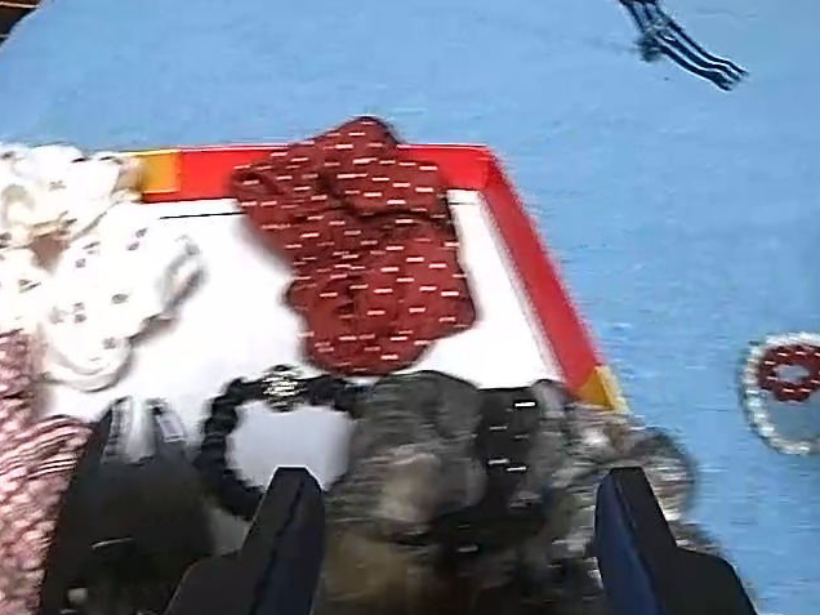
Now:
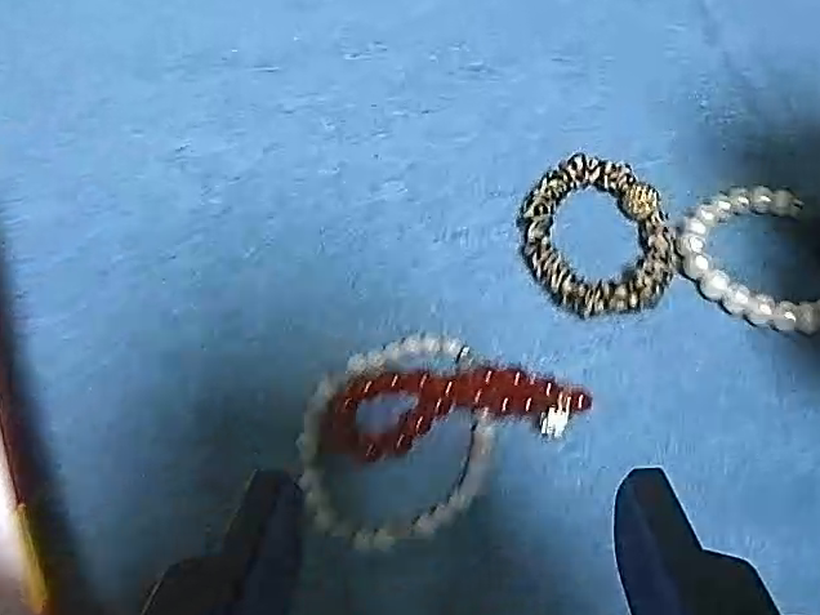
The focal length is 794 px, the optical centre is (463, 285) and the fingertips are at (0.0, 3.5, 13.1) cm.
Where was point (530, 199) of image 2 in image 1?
out of view
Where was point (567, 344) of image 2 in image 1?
out of view
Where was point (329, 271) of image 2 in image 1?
[735, 280]
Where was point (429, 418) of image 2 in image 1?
out of view
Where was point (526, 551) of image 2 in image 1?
out of view
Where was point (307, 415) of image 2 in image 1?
[746, 364]
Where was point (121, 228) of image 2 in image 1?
[575, 221]
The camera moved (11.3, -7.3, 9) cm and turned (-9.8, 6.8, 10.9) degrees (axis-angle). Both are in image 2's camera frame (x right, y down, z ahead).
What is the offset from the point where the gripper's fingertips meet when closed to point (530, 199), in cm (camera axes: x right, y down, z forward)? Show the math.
Match in image 1: out of view, so can't triangulate
Depth ≈ 26.9 cm
Right of the camera = (x - centre x) · depth / focal length = (530 - 463) · 26.9 / 794 = 2.3 cm
Down from the camera = (y - centre y) · depth / focal length = (199 - 285) · 26.9 / 794 = -2.9 cm
Offset = (right, down, depth) - fingertips = (2.3, -2.9, 26.9) - (0.0, 3.5, 13.1) = (2.3, -6.4, 13.8) cm
Would the fingertips close on that exact spot? no
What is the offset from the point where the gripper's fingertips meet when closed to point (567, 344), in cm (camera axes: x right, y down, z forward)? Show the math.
Match in image 1: out of view, so can't triangulate
Depth ≈ 23.6 cm
Right of the camera = (x - centre x) · depth / focal length = (567 - 463) · 23.6 / 794 = 3.1 cm
Down from the camera = (y - centre y) · depth / focal length = (344 - 285) · 23.6 / 794 = 1.8 cm
Offset = (right, down, depth) - fingertips = (3.1, 1.8, 23.6) - (0.0, 3.5, 13.1) = (3.1, -1.7, 10.5) cm
Would the fingertips close on that exact spot? no
